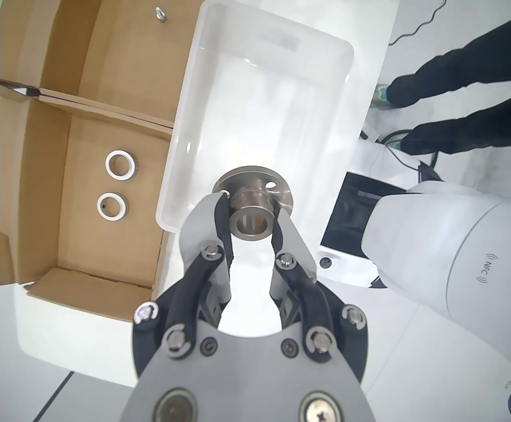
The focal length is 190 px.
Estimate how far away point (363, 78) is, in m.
0.320
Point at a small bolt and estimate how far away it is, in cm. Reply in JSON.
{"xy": [161, 13], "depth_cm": 27.4}
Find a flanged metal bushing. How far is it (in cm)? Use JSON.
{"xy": [256, 190], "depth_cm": 11.9}
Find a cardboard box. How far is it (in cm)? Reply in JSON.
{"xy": [47, 119], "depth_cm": 27.1}
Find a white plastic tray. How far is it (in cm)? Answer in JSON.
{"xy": [187, 119], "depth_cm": 25.5}
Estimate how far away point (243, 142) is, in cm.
33.2
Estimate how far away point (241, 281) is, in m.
0.387
